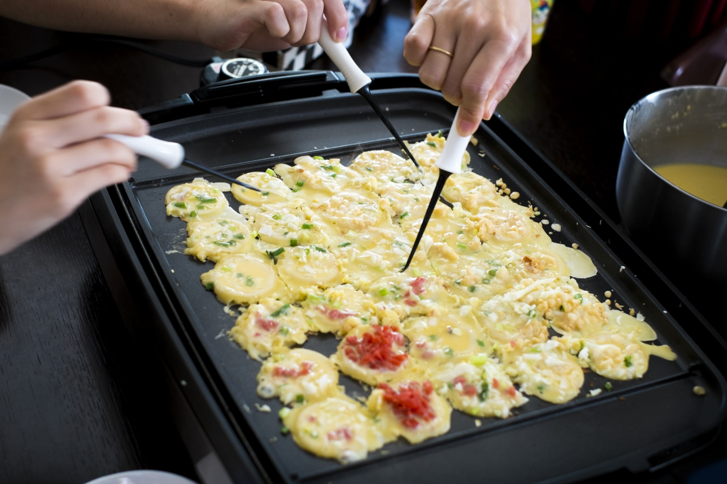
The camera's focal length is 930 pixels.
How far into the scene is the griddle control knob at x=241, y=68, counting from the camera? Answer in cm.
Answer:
93.0 cm
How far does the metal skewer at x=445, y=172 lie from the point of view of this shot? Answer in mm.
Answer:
728 mm
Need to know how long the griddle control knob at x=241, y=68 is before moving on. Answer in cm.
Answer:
4.5 cm
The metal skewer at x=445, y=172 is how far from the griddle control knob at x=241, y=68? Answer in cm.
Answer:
29.9 cm
